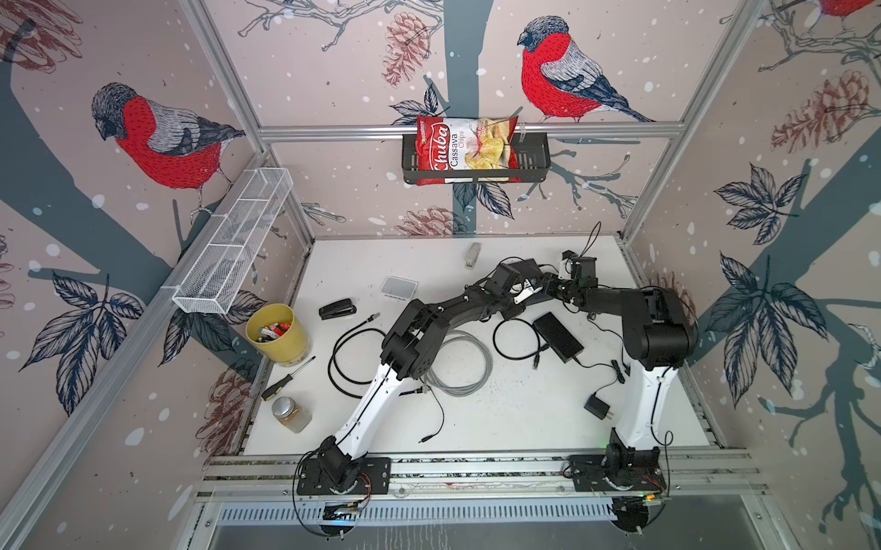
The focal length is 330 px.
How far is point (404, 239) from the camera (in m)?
1.269
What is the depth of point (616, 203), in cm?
117.7
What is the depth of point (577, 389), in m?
0.873
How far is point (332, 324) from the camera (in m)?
1.006
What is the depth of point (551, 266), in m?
1.124
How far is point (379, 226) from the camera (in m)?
1.235
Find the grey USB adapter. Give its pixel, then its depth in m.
(473, 250), 1.147 m
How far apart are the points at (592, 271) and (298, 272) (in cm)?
97.4
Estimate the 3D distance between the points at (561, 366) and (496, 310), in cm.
26.4
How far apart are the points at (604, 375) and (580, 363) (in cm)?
6.7
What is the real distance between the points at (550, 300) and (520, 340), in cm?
17.7
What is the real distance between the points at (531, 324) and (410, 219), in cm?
56.9
